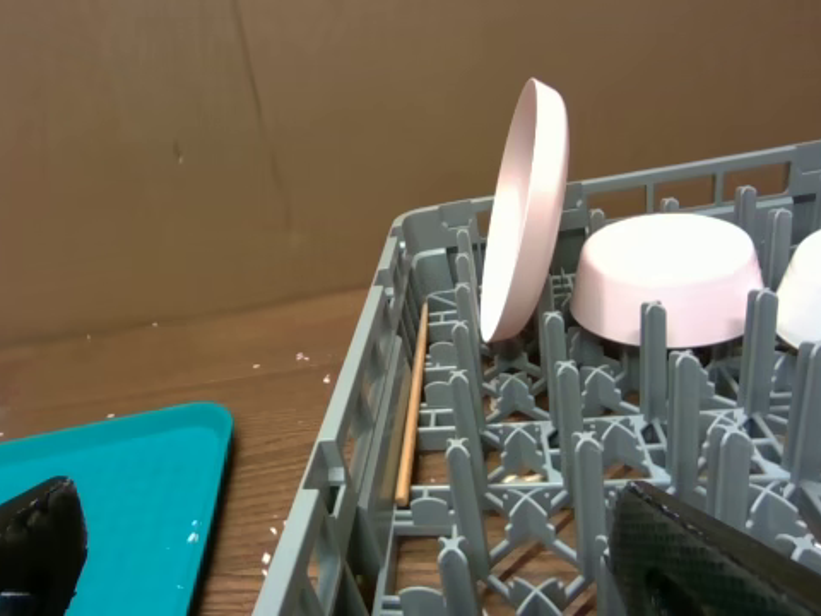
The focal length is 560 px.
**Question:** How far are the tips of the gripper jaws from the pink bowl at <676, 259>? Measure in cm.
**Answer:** 32.0 cm.

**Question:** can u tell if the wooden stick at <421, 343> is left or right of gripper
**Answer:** Right.

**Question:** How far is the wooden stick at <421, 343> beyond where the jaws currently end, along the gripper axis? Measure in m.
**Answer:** 0.335 m.

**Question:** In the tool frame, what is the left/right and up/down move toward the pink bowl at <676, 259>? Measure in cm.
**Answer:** 19.9 cm right, then 4.2 cm down.

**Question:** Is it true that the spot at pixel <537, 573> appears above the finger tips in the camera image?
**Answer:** No.

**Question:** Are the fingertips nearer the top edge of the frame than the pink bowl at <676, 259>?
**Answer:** No.

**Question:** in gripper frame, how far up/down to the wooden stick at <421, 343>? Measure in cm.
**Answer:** 14.8 cm down.

